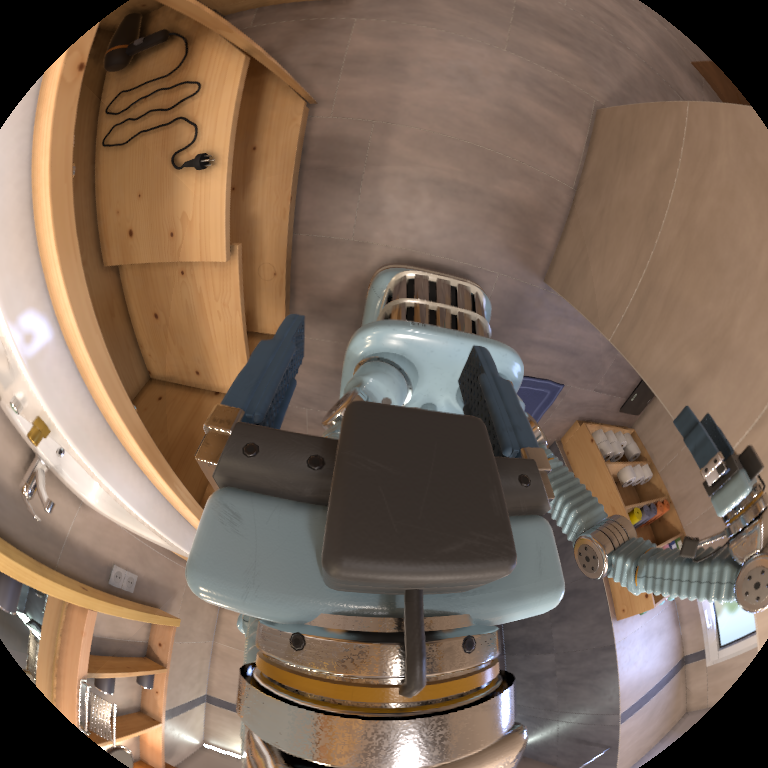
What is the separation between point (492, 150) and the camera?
652 mm

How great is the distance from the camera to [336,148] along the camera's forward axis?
26.61 inches

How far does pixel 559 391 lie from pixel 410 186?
1251mm

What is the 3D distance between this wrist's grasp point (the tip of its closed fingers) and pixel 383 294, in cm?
76.1

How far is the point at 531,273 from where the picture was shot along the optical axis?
0.939 meters

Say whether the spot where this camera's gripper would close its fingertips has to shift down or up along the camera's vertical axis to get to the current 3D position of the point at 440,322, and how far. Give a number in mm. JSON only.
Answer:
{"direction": "up", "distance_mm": 154}

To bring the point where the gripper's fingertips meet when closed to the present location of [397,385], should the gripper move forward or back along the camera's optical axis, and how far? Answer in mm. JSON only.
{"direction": "forward", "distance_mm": 471}

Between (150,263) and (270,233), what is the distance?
1.383 feet

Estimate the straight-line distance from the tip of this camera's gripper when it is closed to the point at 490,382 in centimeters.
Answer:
6.1

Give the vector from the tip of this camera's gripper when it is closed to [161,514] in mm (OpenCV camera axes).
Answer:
(-392, 249, 182)

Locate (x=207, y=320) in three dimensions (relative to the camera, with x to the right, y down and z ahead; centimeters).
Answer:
(-47.0, -16.9, 62.4)

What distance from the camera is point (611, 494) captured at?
41.86 inches

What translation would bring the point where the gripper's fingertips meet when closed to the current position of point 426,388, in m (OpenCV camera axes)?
(0.113, 0.032, 0.587)

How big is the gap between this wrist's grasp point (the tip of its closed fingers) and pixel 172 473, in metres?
0.400

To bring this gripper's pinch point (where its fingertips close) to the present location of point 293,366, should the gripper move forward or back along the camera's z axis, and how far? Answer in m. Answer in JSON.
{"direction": "back", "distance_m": 0.022}

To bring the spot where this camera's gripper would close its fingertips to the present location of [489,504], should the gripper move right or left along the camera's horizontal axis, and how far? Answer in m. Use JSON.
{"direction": "right", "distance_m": 0.016}

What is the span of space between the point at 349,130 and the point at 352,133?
0.016m

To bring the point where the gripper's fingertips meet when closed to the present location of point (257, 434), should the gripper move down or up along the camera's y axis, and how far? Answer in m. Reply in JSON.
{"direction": "down", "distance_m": 0.034}

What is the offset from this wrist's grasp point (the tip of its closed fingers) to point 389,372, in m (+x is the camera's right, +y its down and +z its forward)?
(0.011, -0.006, 0.474)

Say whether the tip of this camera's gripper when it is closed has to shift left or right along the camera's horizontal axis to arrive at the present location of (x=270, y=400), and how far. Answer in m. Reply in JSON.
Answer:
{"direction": "left", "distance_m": 0.043}
